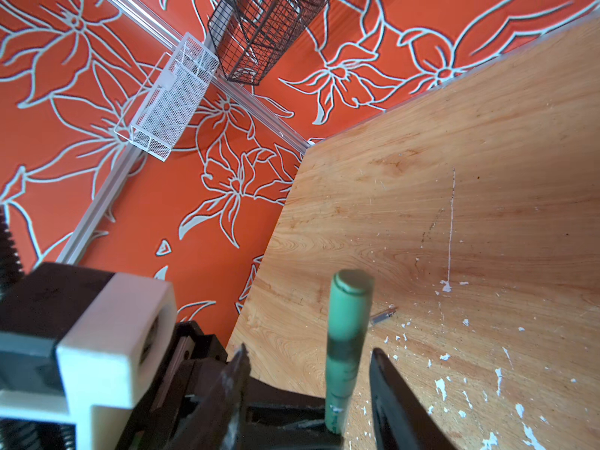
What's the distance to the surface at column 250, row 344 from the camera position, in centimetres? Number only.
64.0
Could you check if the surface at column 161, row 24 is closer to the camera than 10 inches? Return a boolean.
false
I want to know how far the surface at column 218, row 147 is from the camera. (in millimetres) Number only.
772
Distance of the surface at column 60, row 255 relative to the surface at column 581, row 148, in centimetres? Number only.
89.8
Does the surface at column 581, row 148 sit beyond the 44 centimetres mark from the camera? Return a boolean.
false
